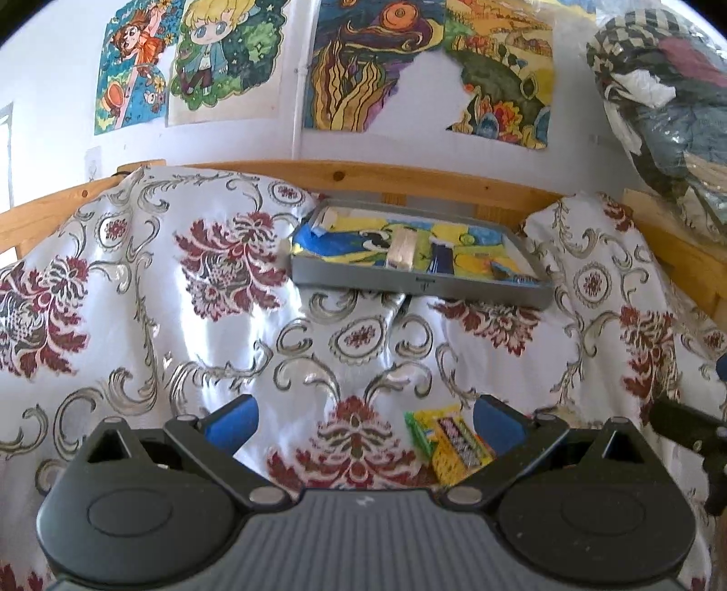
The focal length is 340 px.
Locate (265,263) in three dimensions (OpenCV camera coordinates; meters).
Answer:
(-0.128, -0.066, 0.411)

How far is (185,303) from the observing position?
314 mm

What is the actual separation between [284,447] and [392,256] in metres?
0.27

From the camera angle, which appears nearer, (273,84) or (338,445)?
(338,445)

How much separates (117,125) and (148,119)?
0.332 ft

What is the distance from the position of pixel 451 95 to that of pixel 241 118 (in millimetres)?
433

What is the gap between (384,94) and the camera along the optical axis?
56.4 cm

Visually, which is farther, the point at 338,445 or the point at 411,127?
the point at 411,127

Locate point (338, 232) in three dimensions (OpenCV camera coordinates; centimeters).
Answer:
(-4.8, -13.8, 54.9)

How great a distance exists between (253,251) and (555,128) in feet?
2.24

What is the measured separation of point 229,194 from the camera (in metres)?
0.44

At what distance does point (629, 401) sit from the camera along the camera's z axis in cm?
26.6

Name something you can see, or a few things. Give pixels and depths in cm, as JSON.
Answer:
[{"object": "grey tray", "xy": [422, 283], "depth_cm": 40.7}, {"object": "patterned cloth", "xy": [136, 290], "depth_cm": 30.8}, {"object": "dark blue packet", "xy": [443, 258], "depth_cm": 48.6}, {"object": "tan bar", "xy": [401, 247], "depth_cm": 46.0}]

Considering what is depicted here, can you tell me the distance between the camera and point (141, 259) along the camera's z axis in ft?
1.03

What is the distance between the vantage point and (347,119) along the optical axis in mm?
587

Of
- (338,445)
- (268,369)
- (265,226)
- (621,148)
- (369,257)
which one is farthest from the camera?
(621,148)

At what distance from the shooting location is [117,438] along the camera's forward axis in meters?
0.07

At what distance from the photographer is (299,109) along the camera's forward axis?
1.870ft
